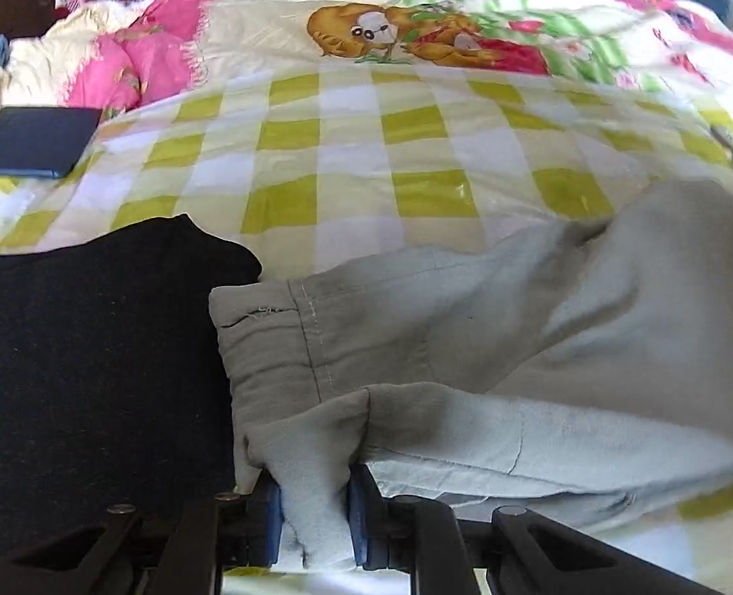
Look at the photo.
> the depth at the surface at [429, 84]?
about 47.5 cm
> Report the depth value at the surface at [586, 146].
about 38.1 cm
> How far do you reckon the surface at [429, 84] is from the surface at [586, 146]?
about 17.8 cm
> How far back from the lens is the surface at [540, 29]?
about 74.9 cm
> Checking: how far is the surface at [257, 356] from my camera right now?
about 18.6 cm
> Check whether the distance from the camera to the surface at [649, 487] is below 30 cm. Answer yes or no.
yes
